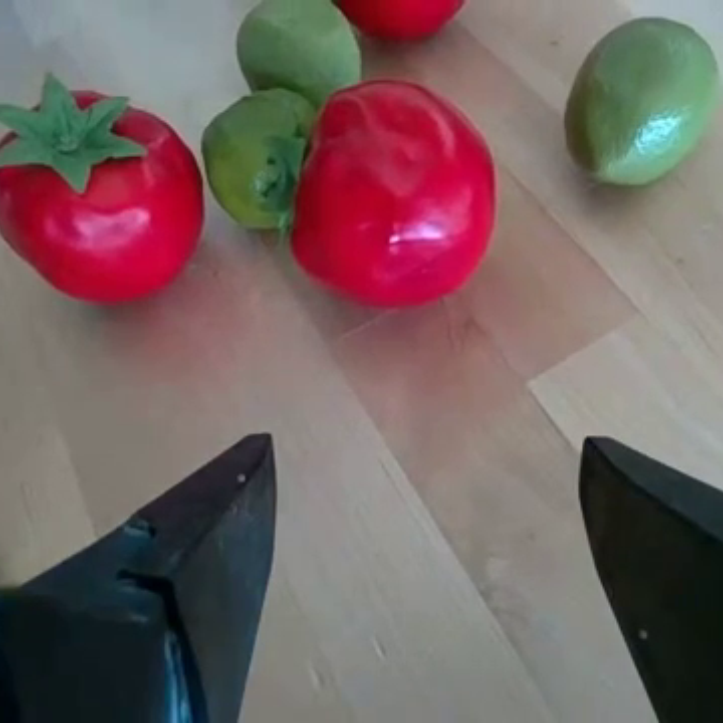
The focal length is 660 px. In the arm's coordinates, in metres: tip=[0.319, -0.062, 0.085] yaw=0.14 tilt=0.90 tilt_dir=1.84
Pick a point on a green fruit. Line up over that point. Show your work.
Green fruit: pixel (643, 97)
Spot straight below the gripper: (462, 584)
Error right in the image: about 0.071 m
Error up in the image: about 0.143 m
Image right, in the arm's axes = (cos(yaw), sin(yaw)) = (cos(0.14), sin(0.14)) = (0.990, 0.140)
Image up, in the arm's axes = (-sin(yaw), cos(yaw)) = (-0.140, 0.990)
Move = error right * image right + error up * image up = 0.071 * (0.990, 0.140) + 0.143 * (-0.140, 0.990) = (0.050, 0.152) m
Goal = tip + move = (0.319, -0.062) + (0.050, 0.152) = (0.369, 0.090) m
Length of the move = sqrt(0.050^2 + 0.152^2) = 0.160 m
Lined up before moving (within 0.02 m)? 0.160 >= 0.02, so no
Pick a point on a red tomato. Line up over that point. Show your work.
Red tomato: pixel (394, 203)
Spot straight below the gripper: (462, 584)
Error right in the image: about -0.009 m
Error up in the image: about 0.092 m
Image right, in the arm's axes = (cos(yaw), sin(yaw)) = (cos(0.14), sin(0.14)) = (0.990, 0.140)
Image up, in the arm's axes = (-sin(yaw), cos(yaw)) = (-0.140, 0.990)
Move = error right * image right + error up * image up = -0.009 * (0.990, 0.140) + 0.092 * (-0.140, 0.990) = (-0.022, 0.090) m
Goal = tip + move = (0.319, -0.062) + (-0.022, 0.090) = (0.297, 0.028) m
Length of the move = sqrt((-0.022)^2 + 0.090^2) = 0.093 m
Lined up before moving (within 0.02 m)? 0.093 >= 0.02, so no
